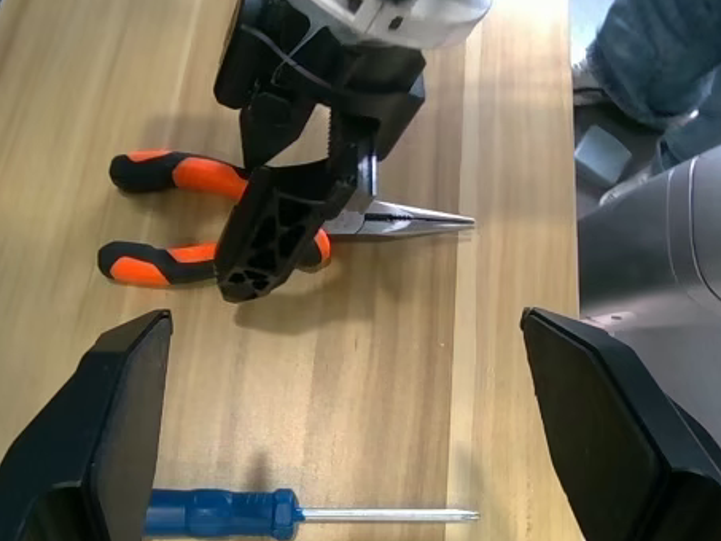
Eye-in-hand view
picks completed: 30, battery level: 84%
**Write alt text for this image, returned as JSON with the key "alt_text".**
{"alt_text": "Wrist camera view of a wooden table with hand tools on it and a black robot gripper reaching in from the top"}

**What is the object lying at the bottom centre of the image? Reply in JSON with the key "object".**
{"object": "screwdriver"}

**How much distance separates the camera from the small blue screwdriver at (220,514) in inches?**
8.9

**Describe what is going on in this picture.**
A black robot gripper is positioned over a pair of pliers with orange and black handles on a wooden tabletop. A blue-handled screwdriver lies nearer the camera, between the dark fingers of the gripper that the camera is mounted on. Past the table's right edge there is a silver-grey piece of equipment and some blue fabric.

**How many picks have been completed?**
30 picks have been completed.

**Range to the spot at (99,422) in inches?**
3.3

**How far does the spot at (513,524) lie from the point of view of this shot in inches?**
9.4

